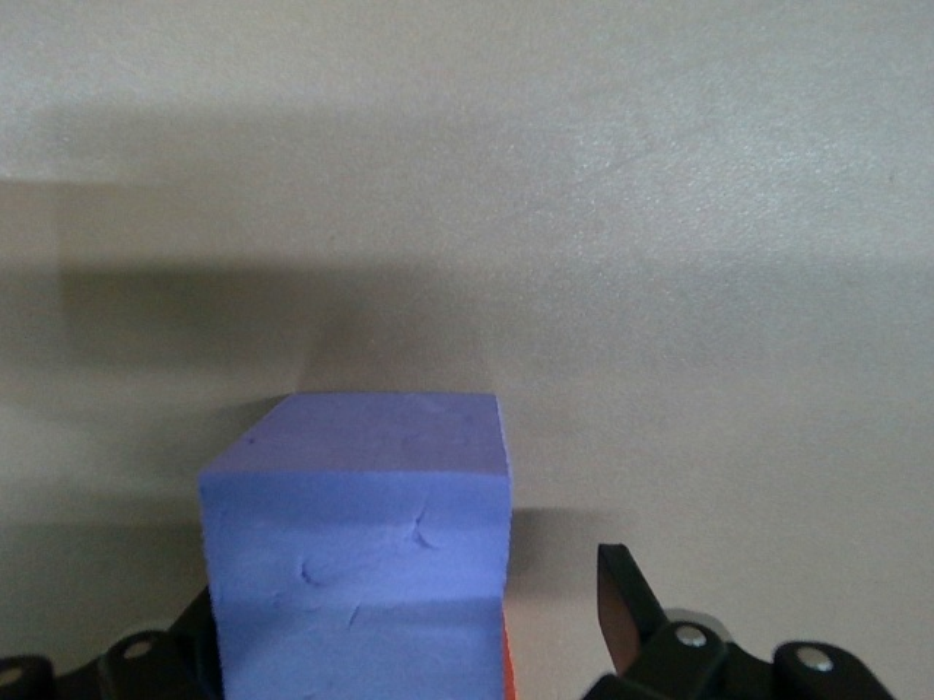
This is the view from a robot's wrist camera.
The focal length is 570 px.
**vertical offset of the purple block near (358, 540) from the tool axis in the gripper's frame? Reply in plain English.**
Looks like 3.2 centimeters up.

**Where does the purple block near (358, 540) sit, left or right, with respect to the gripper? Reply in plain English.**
Left, no doubt.

